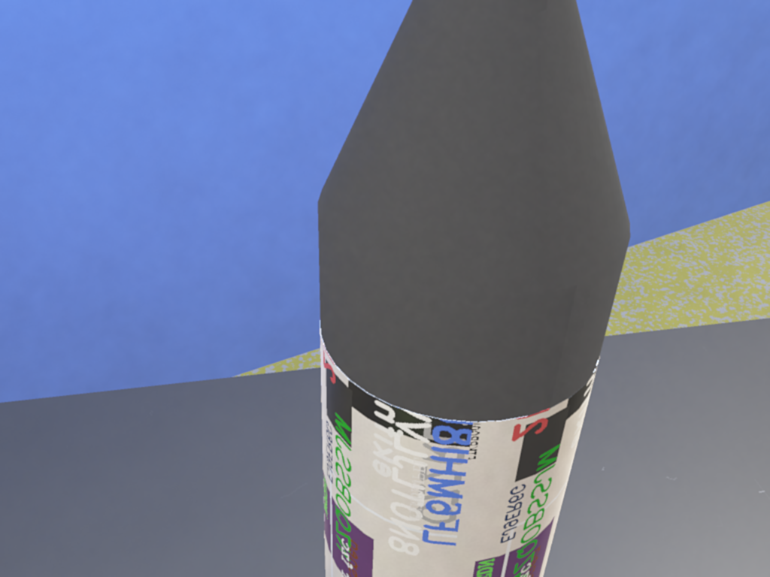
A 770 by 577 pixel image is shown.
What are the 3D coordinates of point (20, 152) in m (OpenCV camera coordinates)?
(-0.272, -0.102, 0.559)

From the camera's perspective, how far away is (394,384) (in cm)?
17.4

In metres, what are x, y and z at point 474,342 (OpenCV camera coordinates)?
(0.019, 0.012, 0.161)

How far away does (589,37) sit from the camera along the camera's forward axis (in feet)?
2.575

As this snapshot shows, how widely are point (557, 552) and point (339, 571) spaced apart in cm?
12.5

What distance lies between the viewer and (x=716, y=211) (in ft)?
3.558

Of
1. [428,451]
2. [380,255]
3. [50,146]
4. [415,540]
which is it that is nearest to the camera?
[380,255]

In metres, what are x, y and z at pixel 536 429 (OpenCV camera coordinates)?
(0.037, 0.034, 0.181)

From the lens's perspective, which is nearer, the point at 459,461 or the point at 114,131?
the point at 459,461

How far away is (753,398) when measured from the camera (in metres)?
0.404

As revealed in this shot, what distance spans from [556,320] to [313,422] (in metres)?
0.238

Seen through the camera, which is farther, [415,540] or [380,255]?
[415,540]

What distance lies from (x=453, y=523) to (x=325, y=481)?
4.9 cm

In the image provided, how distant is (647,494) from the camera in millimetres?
348

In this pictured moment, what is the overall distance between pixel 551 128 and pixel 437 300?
0.042 metres

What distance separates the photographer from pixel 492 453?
0.181 metres

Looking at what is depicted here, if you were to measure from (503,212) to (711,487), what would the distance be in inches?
10.42

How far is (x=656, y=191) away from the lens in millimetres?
985

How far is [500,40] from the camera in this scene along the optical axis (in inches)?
5.64

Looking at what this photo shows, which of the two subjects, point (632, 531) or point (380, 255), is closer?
point (380, 255)

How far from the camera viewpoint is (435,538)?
0.200 metres

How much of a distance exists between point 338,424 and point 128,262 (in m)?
0.502

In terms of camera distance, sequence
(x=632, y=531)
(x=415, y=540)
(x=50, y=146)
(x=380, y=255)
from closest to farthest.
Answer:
(x=380, y=255) < (x=415, y=540) < (x=632, y=531) < (x=50, y=146)
